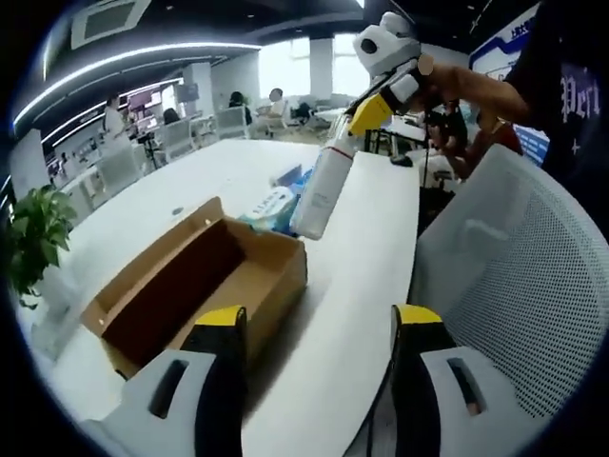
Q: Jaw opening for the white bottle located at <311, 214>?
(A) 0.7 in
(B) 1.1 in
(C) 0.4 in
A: (B)
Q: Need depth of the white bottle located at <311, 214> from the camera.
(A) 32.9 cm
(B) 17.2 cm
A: (B)
